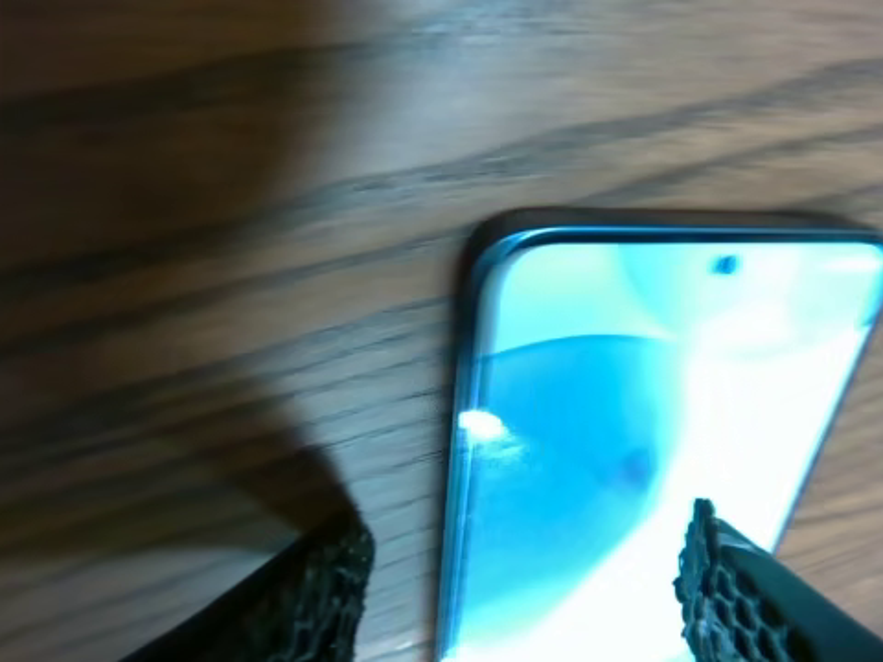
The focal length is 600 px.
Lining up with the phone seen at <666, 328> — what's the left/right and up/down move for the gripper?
0.8 inches to the right and 1.3 inches up.

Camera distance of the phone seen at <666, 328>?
~3.5 inches.

